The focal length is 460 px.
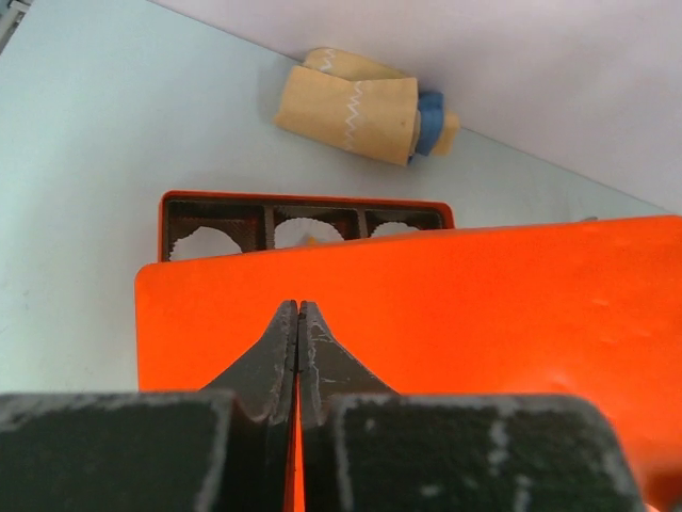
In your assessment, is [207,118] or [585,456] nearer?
[585,456]

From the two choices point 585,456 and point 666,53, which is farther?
point 666,53

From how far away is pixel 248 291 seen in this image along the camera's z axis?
244 mm

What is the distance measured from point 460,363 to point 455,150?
0.462 metres

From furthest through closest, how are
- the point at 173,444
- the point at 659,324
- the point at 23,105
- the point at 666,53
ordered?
the point at 666,53 > the point at 23,105 > the point at 659,324 > the point at 173,444

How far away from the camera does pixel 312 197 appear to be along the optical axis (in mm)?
484

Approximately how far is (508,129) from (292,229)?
1.134 ft

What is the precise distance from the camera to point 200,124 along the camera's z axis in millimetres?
515

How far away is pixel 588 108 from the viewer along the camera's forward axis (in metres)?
0.583

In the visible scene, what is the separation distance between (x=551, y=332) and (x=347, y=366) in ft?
0.544

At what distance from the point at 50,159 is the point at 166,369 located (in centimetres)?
33.0

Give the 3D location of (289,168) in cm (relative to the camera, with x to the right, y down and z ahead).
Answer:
(-6.2, -10.4, 53.8)

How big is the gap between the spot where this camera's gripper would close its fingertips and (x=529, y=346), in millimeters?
131

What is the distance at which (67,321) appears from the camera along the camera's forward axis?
406 mm

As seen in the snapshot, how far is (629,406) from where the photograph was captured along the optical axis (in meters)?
0.216

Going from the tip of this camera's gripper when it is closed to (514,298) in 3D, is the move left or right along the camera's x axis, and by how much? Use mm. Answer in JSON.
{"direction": "right", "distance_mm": 97}

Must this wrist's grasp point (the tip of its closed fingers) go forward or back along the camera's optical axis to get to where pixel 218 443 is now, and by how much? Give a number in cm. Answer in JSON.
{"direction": "back", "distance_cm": 11.7}

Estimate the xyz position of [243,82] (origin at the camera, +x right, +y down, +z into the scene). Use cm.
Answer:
(-12.0, -21.1, 55.0)

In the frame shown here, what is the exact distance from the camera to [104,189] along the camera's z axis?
0.455 m

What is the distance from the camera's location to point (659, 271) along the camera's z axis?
0.724 feet

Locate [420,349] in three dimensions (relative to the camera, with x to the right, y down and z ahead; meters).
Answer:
(0.039, 0.047, 0.233)

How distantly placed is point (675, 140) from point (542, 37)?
0.250 metres

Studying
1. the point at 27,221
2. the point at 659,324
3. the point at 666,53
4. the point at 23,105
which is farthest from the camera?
the point at 666,53

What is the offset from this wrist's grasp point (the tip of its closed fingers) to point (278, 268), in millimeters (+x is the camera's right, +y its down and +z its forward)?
(-20, -12, 96)

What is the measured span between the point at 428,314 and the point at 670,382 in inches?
4.27

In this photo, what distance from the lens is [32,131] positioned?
17.55 inches
